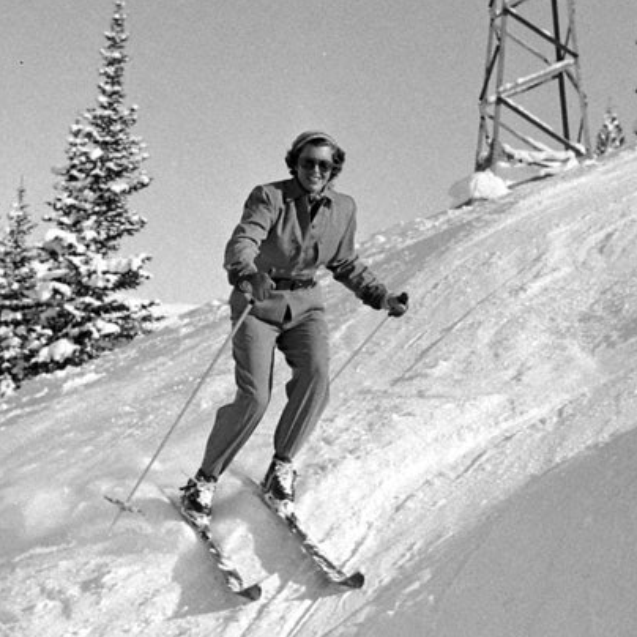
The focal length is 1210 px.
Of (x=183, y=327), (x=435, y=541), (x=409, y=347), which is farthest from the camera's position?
(x=183, y=327)

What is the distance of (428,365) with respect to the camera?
922 centimetres

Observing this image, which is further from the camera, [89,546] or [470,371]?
[470,371]

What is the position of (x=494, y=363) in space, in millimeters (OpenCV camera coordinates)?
(1283, 328, 8861)

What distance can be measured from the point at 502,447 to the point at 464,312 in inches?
114

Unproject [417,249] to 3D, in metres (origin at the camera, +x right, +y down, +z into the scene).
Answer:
(1.11, -0.77, 13.62)

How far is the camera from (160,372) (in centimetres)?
1206

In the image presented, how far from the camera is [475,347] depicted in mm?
9279

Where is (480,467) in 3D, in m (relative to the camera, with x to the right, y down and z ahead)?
(0.96, 0.88, 7.20)

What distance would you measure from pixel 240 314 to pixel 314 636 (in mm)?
2089

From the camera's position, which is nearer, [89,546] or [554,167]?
[89,546]

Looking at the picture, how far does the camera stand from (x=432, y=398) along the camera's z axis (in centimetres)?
842

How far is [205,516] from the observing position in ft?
22.6

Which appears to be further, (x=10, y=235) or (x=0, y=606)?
(x=10, y=235)

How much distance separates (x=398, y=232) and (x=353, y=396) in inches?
297

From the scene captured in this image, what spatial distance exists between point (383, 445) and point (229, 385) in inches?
124

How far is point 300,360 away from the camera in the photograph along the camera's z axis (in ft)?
23.4

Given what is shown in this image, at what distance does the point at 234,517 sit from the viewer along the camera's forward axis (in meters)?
6.98

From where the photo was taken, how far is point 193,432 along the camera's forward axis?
8.76 metres

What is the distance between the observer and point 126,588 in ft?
21.2

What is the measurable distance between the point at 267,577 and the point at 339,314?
5763 millimetres

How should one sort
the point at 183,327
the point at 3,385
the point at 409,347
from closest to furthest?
the point at 409,347 < the point at 183,327 < the point at 3,385

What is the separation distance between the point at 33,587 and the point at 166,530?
0.79 m
